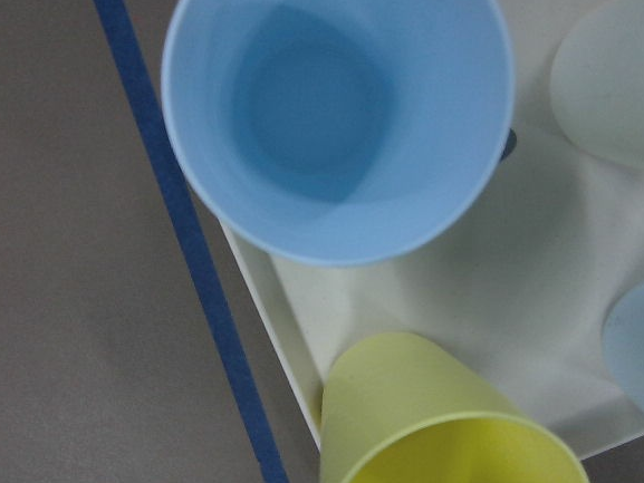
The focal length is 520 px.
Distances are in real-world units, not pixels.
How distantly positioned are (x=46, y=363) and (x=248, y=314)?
8.2 centimetres

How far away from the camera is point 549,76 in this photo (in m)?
0.20

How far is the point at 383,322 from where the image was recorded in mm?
212

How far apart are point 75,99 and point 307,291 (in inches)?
4.34

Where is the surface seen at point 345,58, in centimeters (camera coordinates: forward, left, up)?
(18.7, -0.8, 6.6)

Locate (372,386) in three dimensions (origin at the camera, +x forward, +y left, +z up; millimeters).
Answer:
(169, -16, -47)

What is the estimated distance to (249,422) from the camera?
0.22m

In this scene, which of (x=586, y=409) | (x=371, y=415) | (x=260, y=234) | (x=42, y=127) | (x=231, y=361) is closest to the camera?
(x=260, y=234)

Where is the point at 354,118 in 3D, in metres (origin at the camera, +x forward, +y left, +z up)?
(0.191, -0.012, 0.045)

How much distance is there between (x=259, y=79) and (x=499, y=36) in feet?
0.31

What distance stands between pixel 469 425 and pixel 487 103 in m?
0.12

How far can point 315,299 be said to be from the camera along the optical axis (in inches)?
8.10

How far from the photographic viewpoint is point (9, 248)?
192 mm

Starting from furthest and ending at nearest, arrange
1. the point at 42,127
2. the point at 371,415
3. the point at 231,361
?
the point at 231,361 > the point at 42,127 > the point at 371,415

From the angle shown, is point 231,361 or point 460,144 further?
point 231,361

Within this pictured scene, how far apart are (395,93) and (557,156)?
77mm

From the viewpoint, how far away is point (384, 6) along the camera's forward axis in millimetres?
147

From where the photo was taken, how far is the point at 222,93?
16.2cm

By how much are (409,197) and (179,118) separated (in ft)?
0.21

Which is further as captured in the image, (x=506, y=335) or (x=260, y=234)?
(x=506, y=335)

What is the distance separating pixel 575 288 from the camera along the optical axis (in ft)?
0.72

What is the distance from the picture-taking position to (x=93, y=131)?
0.19 meters
